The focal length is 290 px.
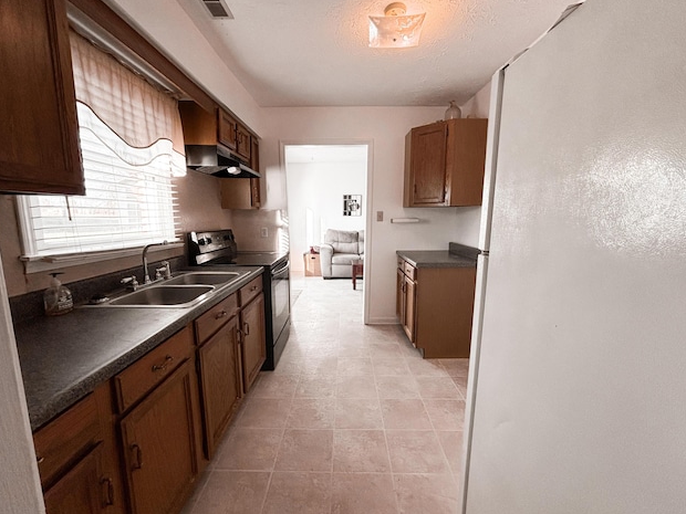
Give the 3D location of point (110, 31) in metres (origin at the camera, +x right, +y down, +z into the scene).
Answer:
(-0.93, -0.90, 1.18)

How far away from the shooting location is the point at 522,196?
0.78 meters

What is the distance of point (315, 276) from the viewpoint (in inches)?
247

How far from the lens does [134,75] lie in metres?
1.54

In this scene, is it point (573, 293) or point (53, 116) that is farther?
point (53, 116)

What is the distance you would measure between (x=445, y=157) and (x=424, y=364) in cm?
189

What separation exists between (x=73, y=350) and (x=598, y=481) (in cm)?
132

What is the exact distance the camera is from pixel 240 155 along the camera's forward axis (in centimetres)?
251

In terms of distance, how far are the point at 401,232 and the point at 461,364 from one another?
1478 millimetres

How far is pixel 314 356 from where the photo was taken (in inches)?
107

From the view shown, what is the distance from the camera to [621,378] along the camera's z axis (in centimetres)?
48

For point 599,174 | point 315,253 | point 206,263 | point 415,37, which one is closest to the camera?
point 599,174

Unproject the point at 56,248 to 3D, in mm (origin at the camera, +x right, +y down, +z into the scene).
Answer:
(-1249, -37, 1278)

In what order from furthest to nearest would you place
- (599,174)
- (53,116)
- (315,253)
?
1. (315,253)
2. (53,116)
3. (599,174)

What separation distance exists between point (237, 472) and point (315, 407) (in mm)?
622

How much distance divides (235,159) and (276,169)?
0.91 m

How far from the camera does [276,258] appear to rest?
2.70 m

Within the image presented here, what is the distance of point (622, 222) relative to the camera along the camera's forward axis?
487 millimetres

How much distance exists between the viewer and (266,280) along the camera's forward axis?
2390 mm

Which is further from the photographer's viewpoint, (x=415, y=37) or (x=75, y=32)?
(x=415, y=37)

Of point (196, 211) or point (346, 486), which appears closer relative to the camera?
point (346, 486)

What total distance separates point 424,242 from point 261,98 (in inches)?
89.1

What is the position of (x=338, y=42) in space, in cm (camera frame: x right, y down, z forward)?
(-3, -142, 195)
